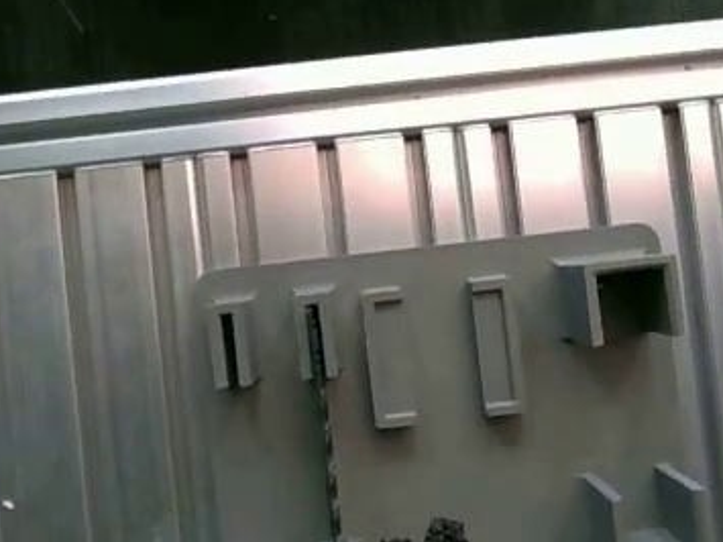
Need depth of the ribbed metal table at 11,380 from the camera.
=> ~14 inches.
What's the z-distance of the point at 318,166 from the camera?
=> ~15 inches.
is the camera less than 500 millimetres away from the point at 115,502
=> Yep.
